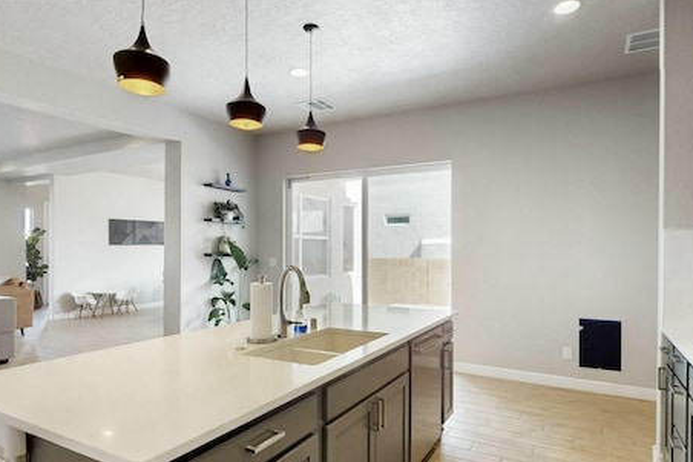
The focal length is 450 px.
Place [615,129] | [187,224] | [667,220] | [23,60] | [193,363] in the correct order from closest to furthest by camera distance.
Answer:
[193,363] < [667,220] < [23,60] < [615,129] < [187,224]

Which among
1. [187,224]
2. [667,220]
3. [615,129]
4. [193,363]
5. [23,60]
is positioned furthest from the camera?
[187,224]

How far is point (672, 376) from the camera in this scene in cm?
249

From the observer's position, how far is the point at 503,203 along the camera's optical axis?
187 inches

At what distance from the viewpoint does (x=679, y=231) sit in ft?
8.84

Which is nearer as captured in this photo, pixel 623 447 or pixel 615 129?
pixel 623 447

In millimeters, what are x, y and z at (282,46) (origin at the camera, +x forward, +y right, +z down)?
(3564, -512, -1446)

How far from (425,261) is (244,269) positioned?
7.50ft

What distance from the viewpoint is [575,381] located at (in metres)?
4.36

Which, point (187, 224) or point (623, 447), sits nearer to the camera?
point (623, 447)

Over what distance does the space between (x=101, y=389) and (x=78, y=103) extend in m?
3.54

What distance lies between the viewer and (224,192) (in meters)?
5.73

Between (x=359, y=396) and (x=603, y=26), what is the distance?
317 centimetres

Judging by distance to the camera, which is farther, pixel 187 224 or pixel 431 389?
pixel 187 224

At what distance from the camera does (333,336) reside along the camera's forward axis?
2.52 m

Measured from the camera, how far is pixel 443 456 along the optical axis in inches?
115

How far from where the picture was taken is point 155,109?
15.8 ft

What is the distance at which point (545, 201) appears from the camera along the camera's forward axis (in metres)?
4.57

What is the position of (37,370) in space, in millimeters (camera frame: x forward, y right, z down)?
(1606, -1170, 528)

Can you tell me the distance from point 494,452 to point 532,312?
1933mm

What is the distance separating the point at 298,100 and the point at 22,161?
18.3 feet

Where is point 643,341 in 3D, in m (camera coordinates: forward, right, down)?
(4.13, 2.66, 1.00)

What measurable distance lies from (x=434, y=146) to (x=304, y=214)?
81.7 inches
